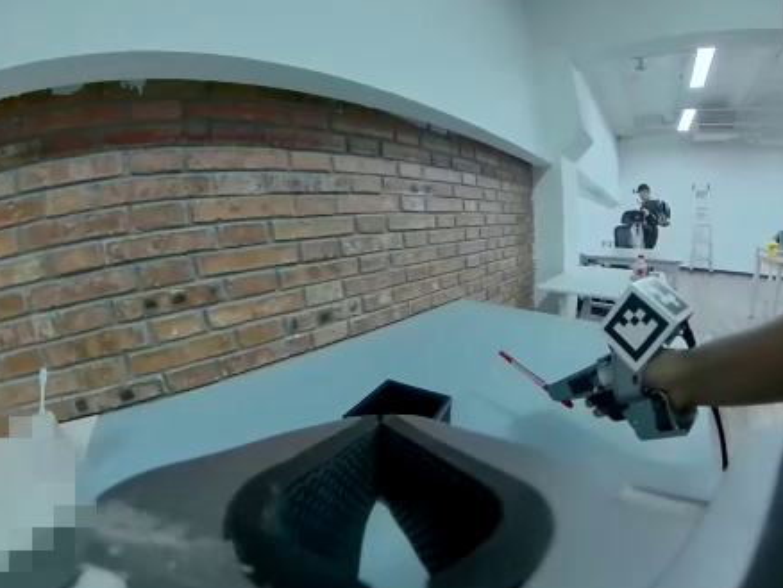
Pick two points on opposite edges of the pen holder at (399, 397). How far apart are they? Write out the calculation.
True span ≈ 9.6 cm
Opposite edges: (364, 398), (452, 402)
Span in the image = √((452 − 364)² + (402 − 398)²) = 88 px
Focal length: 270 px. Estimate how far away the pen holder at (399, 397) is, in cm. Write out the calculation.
Distance = focal length × true span ÷ span in the image = 270 × 9.6 ÷ 88 = 29.5 cm
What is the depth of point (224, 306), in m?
0.54
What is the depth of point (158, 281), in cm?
46.0
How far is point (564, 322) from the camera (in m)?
0.68
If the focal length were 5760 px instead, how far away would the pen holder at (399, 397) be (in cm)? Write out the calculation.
Distance = focal length × true span ÷ span in the image = 5760 × 9.6 ÷ 88 = 628.4 cm
